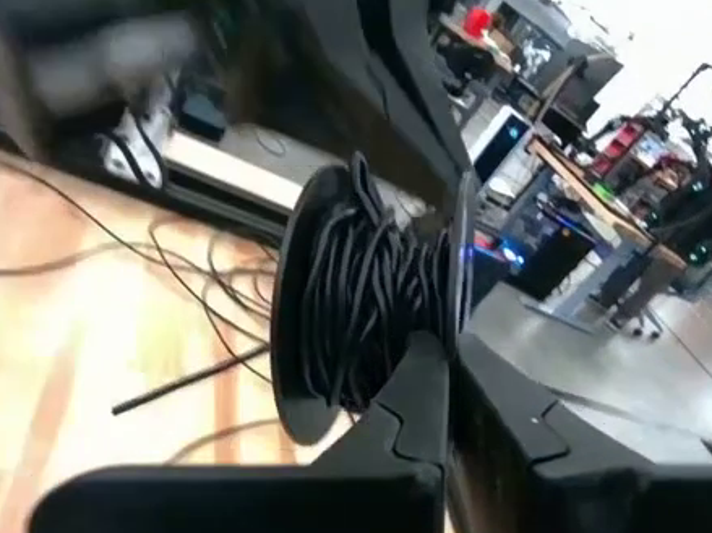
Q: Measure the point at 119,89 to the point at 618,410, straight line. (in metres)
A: About 3.169 m.
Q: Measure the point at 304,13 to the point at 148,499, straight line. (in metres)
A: About 0.135 m.
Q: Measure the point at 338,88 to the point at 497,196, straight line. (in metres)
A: About 3.935 m.
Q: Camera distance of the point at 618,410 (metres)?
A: The camera is 2.790 m from the point at 618,410.
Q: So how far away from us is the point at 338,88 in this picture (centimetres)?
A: Roughly 15.3 cm.
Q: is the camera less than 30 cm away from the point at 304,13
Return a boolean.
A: True
